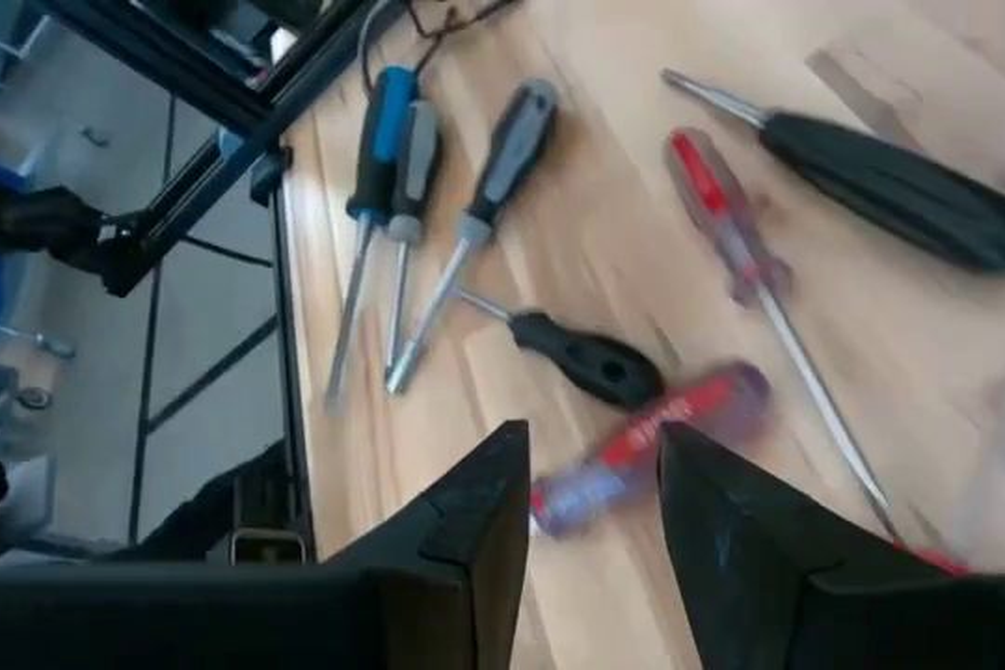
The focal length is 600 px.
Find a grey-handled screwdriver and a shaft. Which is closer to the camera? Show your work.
Grey-handled screwdriver: pixel (525, 123), depth ~ 34.0 cm
Shaft: pixel (363, 216), depth ~ 40.3 cm
Depths: 34.0 < 40.3
Closer to the camera: grey-handled screwdriver
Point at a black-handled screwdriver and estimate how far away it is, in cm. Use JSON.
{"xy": [918, 198], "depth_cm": 20.8}
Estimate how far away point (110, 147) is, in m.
3.56
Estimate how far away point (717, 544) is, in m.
0.08
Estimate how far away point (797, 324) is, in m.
0.24
